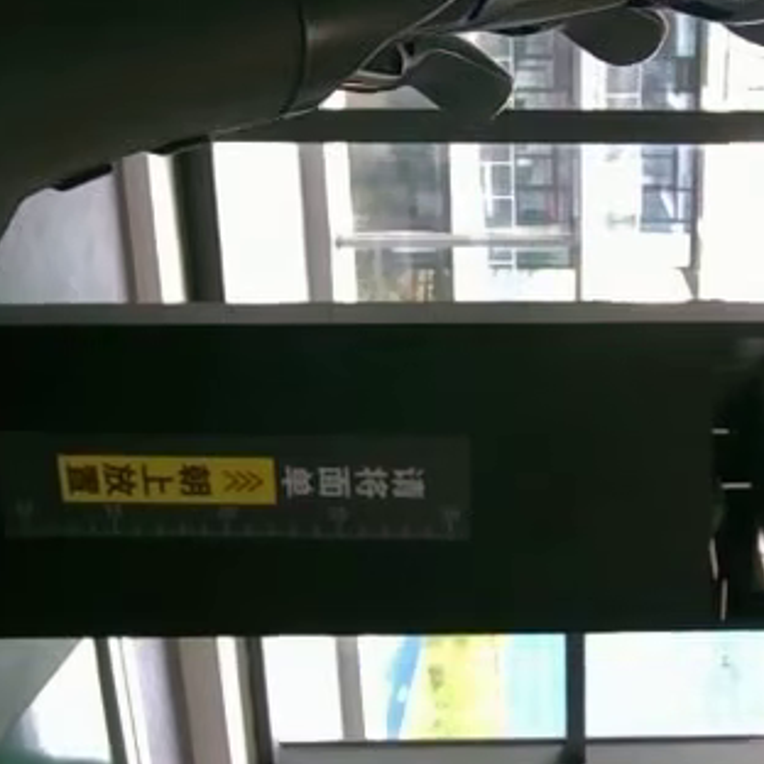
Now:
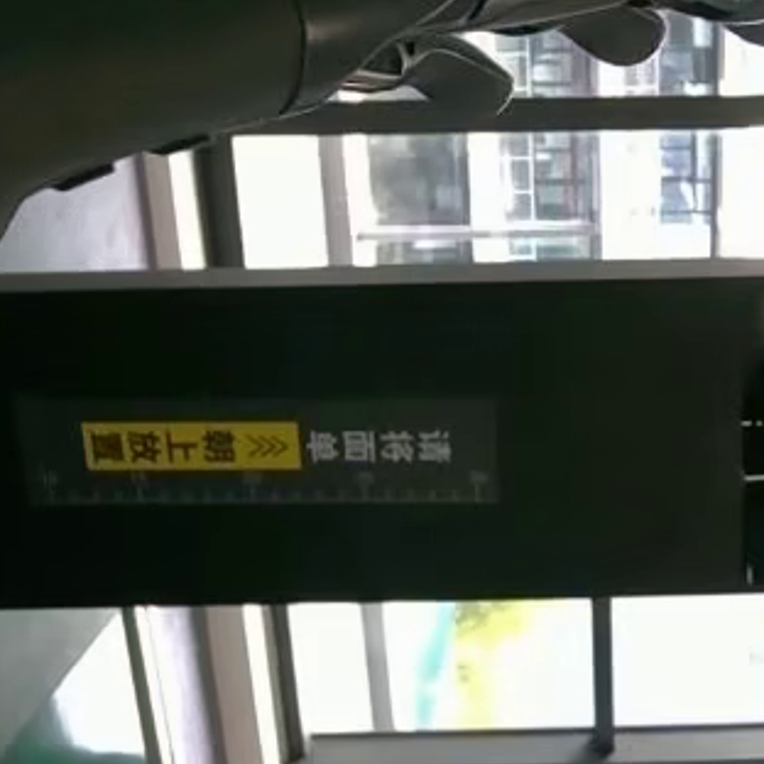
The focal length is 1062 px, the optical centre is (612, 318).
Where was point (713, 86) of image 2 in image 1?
[695, 99]
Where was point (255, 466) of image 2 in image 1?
[230, 500]
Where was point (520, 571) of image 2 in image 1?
[494, 608]
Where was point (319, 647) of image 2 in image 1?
[290, 655]
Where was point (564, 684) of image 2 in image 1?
[537, 691]
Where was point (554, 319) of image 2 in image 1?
[532, 360]
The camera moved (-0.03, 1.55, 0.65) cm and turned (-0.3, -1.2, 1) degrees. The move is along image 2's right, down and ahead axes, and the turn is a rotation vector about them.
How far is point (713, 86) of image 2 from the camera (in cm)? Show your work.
Match in image 1: (695, 99)
Lens distortion: small
Corrected for the turn = (695, 99) rotated by (0.3, 1.2, -1) degrees = (714, 91)
Parallax in y = 91 - 86 = 5 px, too small to triangulate
Depth ≈ 275.9 cm
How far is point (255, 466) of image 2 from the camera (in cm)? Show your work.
Match in image 1: (230, 500)
Lens distortion: small
Corrected for the turn = (230, 500) rotated by (0.3, 1.2, -1) degrees = (258, 499)
Parallax in y = 499 - 466 = 33 px
Pixels from centre = 499 - 318 = 181 px
Depth = (focal length * move down - pixels from centre * move ahead) / parallax = (1062 * 1.55 - 181 * 0.65) / 33 = (1646.1 - 117.65) / 33 = 1528.45 / 33 = 46.3 cm
